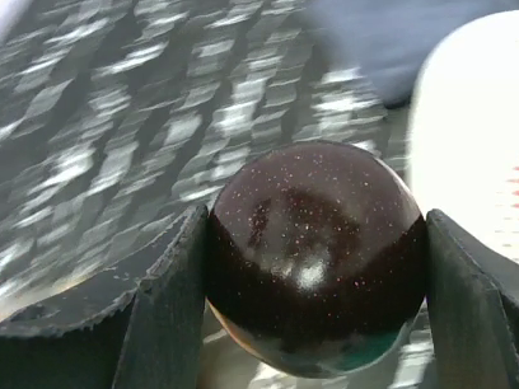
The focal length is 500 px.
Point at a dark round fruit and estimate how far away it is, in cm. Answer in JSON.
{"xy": [317, 248], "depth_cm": 11.7}
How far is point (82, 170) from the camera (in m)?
0.512
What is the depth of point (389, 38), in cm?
46.1
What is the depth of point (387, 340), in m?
0.125
